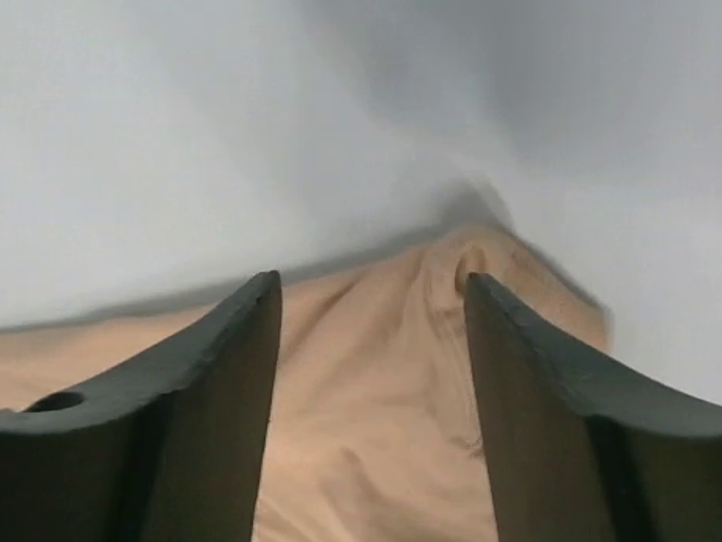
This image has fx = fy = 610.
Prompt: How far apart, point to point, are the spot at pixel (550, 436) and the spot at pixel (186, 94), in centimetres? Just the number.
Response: 17.8

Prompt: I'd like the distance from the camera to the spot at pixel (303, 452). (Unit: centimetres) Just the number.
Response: 29.4

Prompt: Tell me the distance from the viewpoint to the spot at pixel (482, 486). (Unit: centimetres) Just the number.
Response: 25.2

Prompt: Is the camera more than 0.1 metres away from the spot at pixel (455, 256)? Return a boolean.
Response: True

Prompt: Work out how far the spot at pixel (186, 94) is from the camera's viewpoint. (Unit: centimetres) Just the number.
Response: 21.2

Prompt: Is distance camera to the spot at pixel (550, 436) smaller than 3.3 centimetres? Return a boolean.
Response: False

